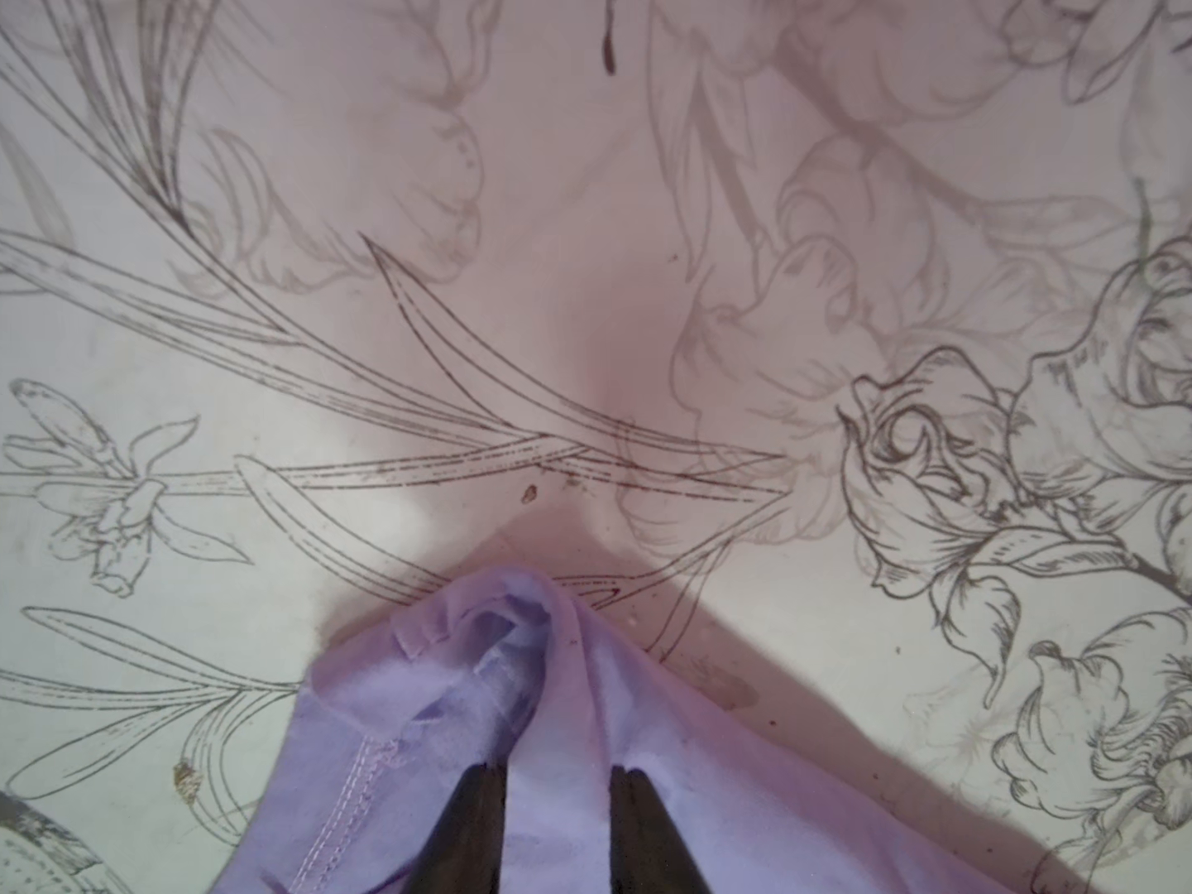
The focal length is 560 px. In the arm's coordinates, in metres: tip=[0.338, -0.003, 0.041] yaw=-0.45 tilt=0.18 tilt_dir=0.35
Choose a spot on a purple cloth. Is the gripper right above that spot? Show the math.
Purple cloth: at (494, 674)
Spot straight below the gripper: (549, 724)
Offset right in the picture ≈ -0.011 m
Offset up in the picture ≈ 0.005 m
Picture right, in the arm's axes = (cos(yaw), sin(yaw)) = (cos(-0.45), sin(-0.45)) = (0.900, -0.435)
Picture up, in the arm's axes = (-sin(yaw), cos(yaw)) = (0.435, 0.900)
Move = offset right × picture right + offset up × picture up = -0.011 × (0.900, -0.435) + 0.005 × (0.435, 0.900) = (-0.008, 0.009) m
New position = tip + move = (0.338, -0.003) + (-0.008, 0.009) = (0.330, 0.006) m
Distance to move = √((-0.008)² + 0.009²) = 0.012 m
Lined up (within 0.02 m)? 0.012 < 0.02, so yes
